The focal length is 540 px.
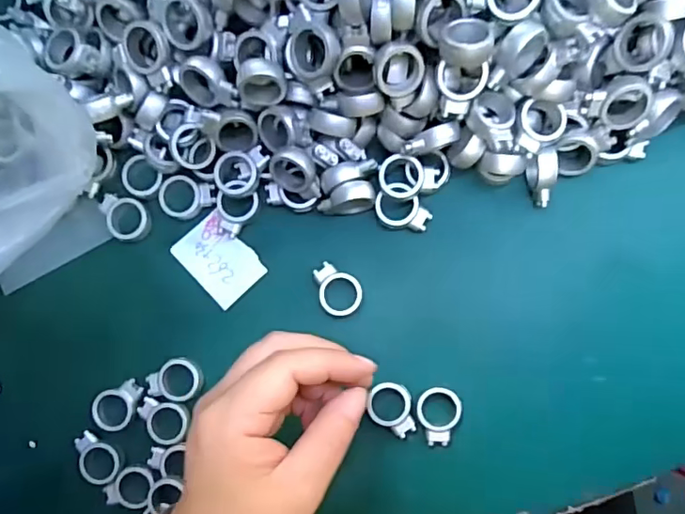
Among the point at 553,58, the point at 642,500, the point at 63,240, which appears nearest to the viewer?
the point at 553,58

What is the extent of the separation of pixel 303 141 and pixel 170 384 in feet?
0.549

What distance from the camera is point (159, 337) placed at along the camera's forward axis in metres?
0.338

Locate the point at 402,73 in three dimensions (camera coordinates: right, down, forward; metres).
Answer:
(0.032, -0.096, 0.306)

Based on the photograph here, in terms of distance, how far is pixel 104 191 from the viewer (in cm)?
35.0

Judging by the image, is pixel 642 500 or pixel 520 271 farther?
pixel 642 500

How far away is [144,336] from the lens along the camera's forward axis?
0.339 metres

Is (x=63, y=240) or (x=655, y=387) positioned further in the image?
(x=63, y=240)

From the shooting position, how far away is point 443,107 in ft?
0.970

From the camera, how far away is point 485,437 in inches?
12.32

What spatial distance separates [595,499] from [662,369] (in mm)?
87

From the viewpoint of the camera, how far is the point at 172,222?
0.343 metres

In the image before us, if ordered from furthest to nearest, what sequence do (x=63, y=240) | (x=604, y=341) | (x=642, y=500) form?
(x=642, y=500) → (x=63, y=240) → (x=604, y=341)

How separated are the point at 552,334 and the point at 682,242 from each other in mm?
93

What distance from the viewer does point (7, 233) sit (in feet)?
0.998

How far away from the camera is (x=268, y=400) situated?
219 millimetres

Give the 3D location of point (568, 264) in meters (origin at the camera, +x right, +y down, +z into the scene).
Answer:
(0.135, 0.006, 0.321)

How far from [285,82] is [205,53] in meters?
0.046

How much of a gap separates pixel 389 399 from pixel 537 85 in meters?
0.186

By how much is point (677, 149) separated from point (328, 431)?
0.259m

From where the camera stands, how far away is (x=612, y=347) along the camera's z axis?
31.4 cm

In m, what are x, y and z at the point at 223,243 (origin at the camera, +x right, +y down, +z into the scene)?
(-0.075, -0.006, 0.340)
